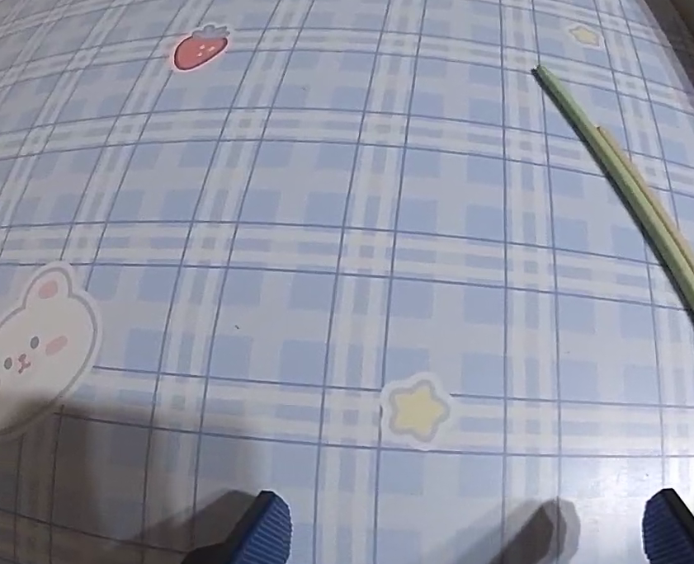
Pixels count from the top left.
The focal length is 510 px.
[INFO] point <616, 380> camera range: 135 millimeters
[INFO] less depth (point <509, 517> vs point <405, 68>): Point <509, 517>
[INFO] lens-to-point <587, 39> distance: 201 millimeters
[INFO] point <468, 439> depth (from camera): 131 millimeters
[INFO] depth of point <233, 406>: 138 millimeters
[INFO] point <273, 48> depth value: 198 millimeters
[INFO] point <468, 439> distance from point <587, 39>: 190 millimeters
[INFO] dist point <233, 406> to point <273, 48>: 145 millimeters
